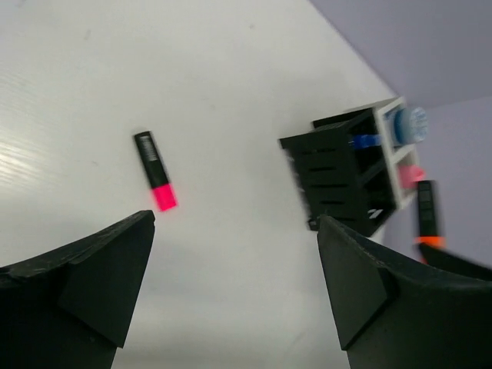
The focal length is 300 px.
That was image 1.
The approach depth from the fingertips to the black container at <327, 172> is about 24.7 cm.
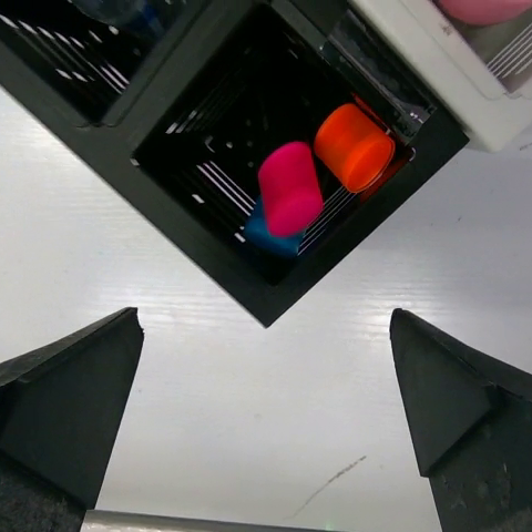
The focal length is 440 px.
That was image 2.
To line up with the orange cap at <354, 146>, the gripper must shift right.
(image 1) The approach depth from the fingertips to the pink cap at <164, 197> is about 15.6 cm.
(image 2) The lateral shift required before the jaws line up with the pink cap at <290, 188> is 0.9 cm right.
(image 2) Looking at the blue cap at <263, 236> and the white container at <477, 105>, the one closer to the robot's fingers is the blue cap.
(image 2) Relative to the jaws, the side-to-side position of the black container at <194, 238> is 2.9 cm left.
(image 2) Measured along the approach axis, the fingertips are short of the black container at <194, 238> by 3.6 cm.
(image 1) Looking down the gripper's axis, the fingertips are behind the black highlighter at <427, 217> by 12.1 cm.
